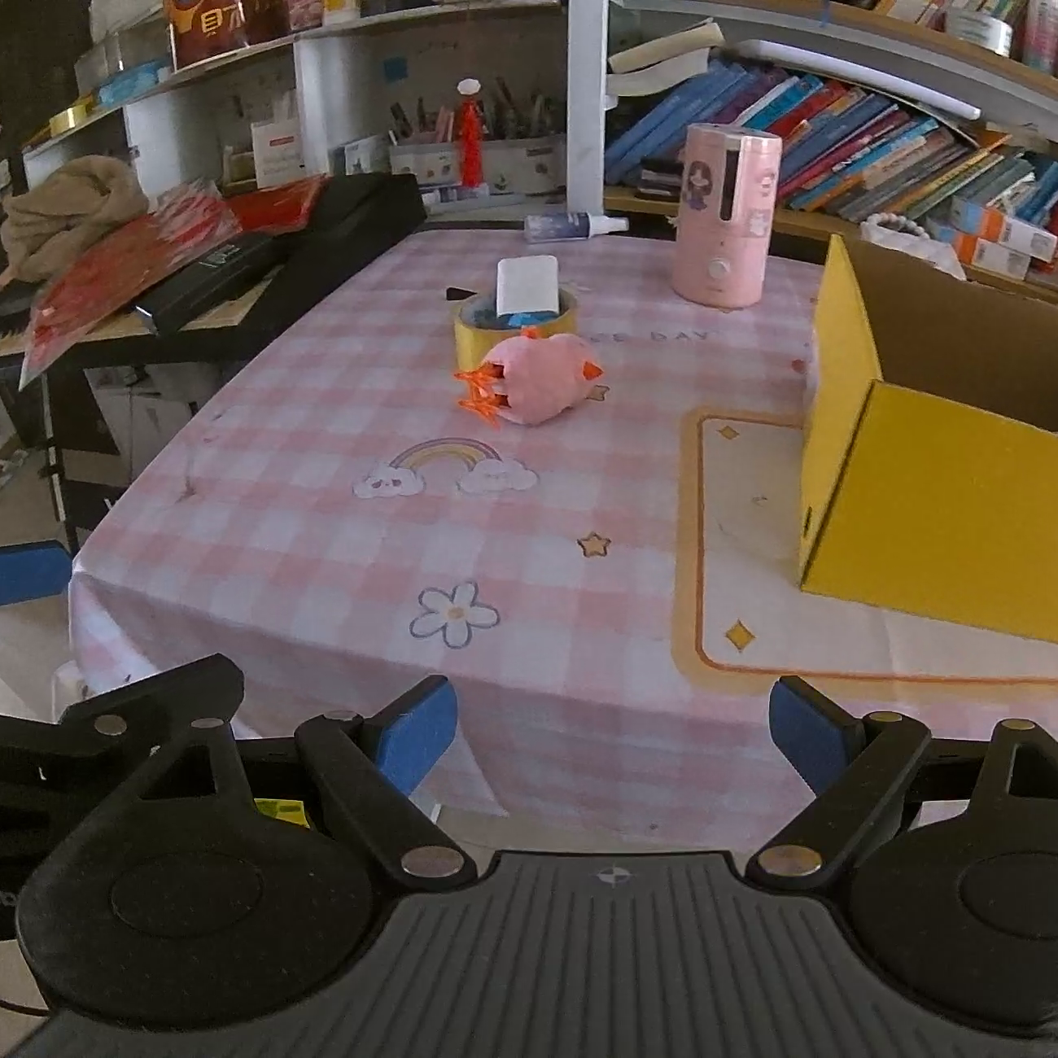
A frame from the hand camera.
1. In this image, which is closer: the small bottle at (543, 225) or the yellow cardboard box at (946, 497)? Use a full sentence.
Between the small bottle at (543, 225) and the yellow cardboard box at (946, 497), the one closer to the camera is the yellow cardboard box.
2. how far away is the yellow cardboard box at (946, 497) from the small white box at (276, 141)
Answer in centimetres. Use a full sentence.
A straight line from the small white box at (276, 141) to the yellow cardboard box at (946, 497) would be 98.0cm long.
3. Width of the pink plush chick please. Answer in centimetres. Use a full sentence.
The breadth of the pink plush chick is about 5.5cm.
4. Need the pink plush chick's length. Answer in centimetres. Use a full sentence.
The true length of the pink plush chick, not its pixel size, is 8.2cm.
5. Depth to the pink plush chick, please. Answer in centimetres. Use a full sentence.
The camera depth at the pink plush chick is 34.5cm.
